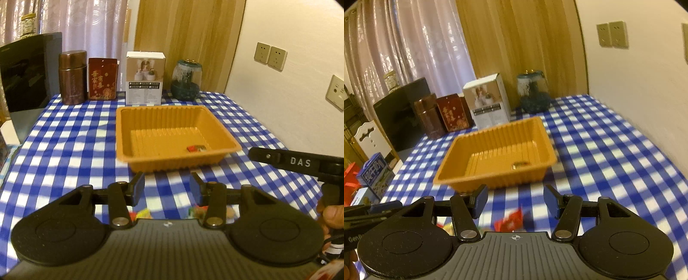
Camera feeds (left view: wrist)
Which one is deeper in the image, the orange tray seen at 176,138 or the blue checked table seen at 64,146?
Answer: The orange tray.
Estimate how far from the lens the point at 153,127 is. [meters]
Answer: 0.475 meters.
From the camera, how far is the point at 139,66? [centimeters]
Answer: 50.7 centimeters.
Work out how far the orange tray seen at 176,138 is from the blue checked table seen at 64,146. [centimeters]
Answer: 31.2 centimeters.
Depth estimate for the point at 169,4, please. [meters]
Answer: 0.496 meters.
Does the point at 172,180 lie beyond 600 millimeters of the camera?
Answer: No.
